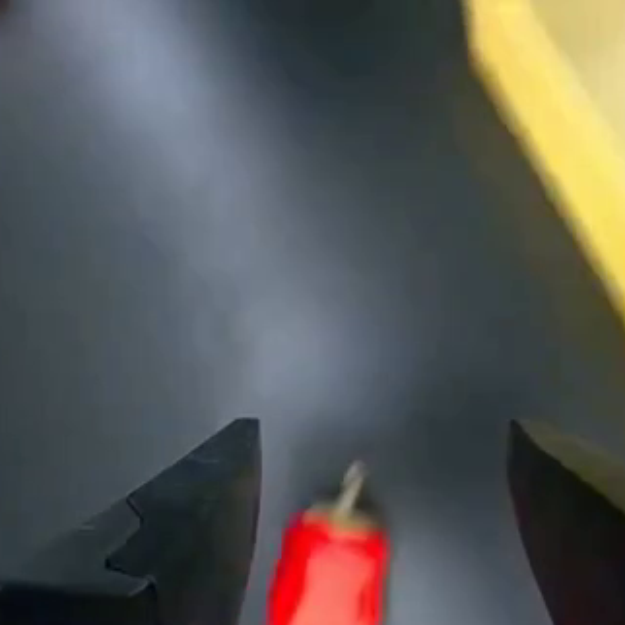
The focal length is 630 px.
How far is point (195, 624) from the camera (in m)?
0.069
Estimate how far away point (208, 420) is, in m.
0.255
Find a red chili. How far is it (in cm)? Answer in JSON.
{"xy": [325, 618], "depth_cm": 20.9}
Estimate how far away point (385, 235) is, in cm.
25.4
